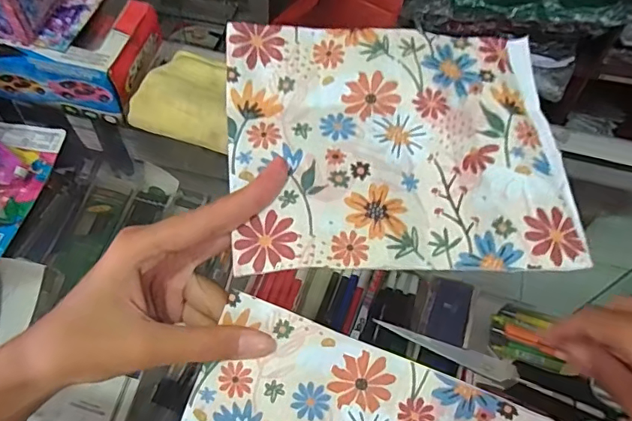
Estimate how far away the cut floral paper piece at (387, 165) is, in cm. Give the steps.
Opposite edges: (227, 152), (560, 152)
Real size ≈ 16.0 cm
Size in the image = 560 − 227 = 333 px
Focal length ≈ 510 px
Depth = focal length × real size / size in the image = 510 × 16.0 / 333 = 24.5 cm
